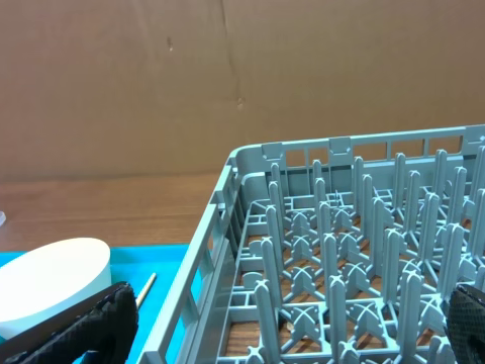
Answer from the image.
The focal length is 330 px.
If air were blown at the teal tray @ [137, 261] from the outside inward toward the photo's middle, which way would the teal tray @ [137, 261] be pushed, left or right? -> right
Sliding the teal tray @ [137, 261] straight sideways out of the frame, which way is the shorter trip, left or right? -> left
